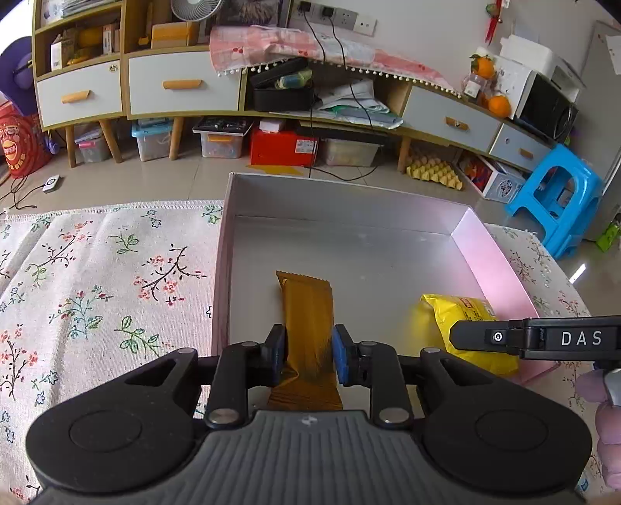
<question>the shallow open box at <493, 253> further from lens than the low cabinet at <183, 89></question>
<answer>no</answer>
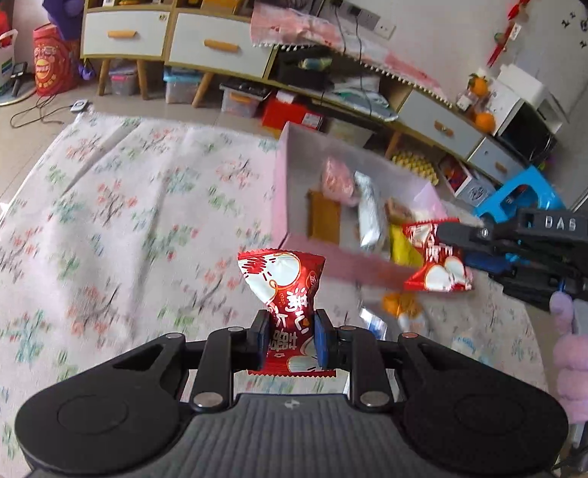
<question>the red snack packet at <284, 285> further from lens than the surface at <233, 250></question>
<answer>no</answer>
